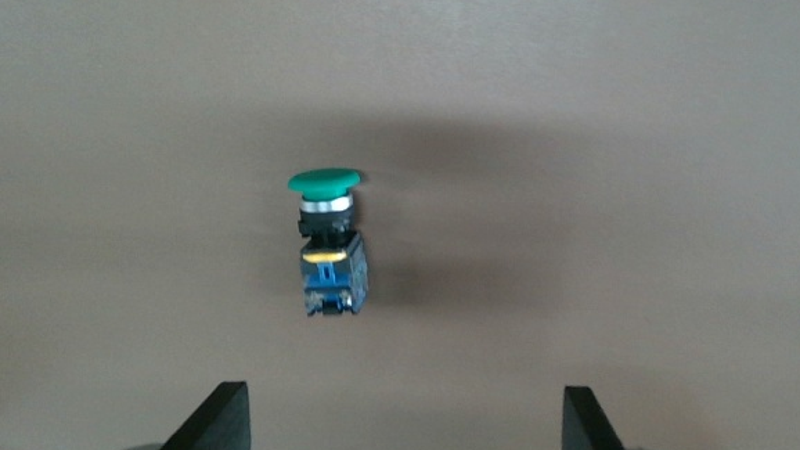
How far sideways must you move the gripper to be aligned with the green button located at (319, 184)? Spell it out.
Five centimetres to the left.
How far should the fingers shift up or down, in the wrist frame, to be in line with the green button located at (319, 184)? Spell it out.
Six centimetres up.
